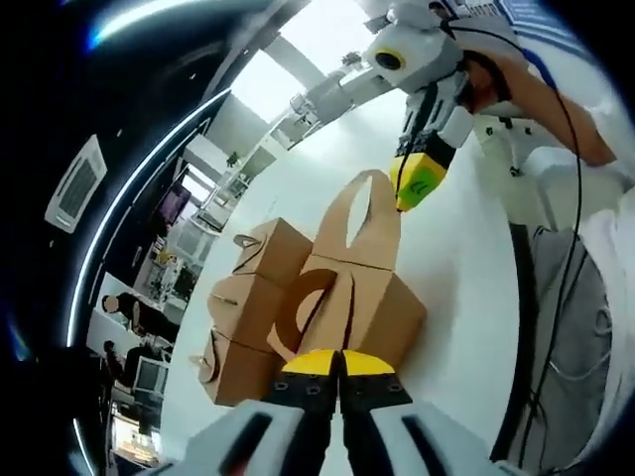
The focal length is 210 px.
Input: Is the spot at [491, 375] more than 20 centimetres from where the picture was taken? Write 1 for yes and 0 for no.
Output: 0
